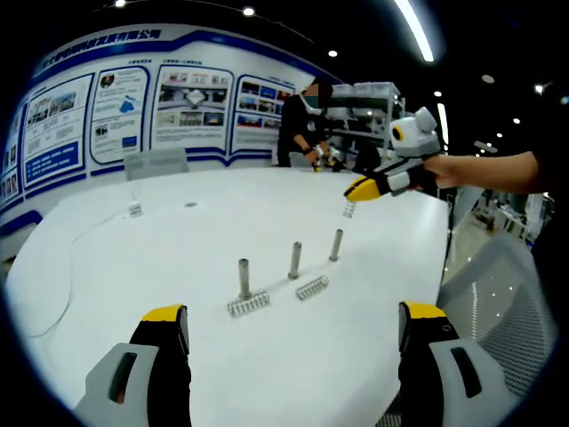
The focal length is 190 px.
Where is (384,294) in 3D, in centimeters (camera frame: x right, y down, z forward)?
(14.5, 11.9, 24.6)

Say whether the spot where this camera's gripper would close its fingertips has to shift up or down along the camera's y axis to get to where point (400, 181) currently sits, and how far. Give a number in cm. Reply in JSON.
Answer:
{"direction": "up", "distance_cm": 11.1}

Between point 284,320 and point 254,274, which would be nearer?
point 284,320

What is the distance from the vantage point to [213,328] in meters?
0.172

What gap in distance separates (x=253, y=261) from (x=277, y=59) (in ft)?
9.564

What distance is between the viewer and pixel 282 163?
159.5cm

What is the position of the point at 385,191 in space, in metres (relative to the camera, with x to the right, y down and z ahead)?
(0.141, -0.038, 0.252)

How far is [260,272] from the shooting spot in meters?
0.278

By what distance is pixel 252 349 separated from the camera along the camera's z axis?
0.516 ft

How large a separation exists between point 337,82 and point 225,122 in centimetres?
243.7

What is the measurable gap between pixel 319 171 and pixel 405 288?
49.30 inches

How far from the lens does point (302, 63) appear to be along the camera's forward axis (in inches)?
89.79

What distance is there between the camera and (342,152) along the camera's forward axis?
2.614m

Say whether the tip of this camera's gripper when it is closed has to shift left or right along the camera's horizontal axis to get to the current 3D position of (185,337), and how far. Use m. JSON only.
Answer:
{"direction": "left", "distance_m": 0.060}

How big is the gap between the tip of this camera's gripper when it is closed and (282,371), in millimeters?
92

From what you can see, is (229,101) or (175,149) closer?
(175,149)

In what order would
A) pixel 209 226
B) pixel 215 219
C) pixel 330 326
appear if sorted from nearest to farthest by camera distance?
1. pixel 330 326
2. pixel 209 226
3. pixel 215 219

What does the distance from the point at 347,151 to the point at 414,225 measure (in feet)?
7.544

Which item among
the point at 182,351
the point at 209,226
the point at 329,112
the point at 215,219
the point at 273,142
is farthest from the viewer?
the point at 329,112

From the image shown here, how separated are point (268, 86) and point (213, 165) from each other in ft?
4.368

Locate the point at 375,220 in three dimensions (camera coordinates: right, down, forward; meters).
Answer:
(0.269, 0.008, 0.550)

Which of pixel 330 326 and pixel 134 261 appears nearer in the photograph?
pixel 330 326

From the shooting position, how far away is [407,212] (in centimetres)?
69.8

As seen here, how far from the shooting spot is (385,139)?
73.36 inches

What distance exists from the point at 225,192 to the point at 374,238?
1.677ft

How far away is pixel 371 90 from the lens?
6.329 ft

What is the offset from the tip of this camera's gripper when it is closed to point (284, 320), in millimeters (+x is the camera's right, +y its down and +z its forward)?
(-10, 63, 84)
